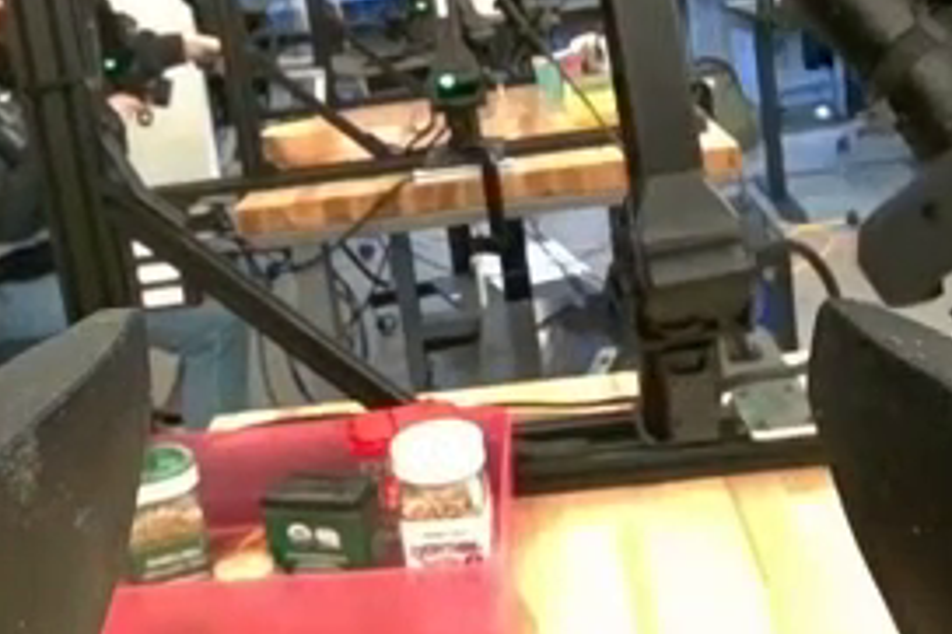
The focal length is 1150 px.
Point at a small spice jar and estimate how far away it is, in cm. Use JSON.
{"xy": [442, 446], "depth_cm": 56.1}
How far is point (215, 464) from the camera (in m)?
0.716
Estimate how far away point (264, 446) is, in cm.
70.8
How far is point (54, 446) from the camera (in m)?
0.081
